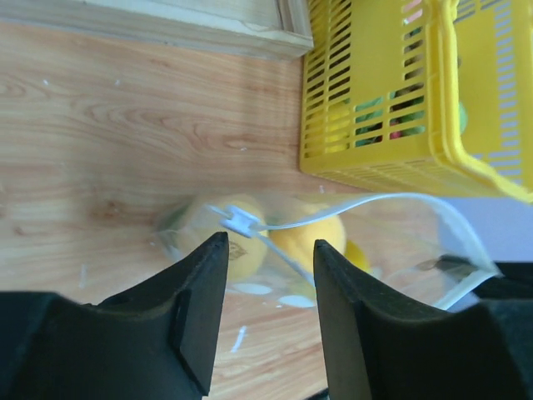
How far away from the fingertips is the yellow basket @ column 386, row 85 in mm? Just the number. 284
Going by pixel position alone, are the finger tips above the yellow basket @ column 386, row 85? no
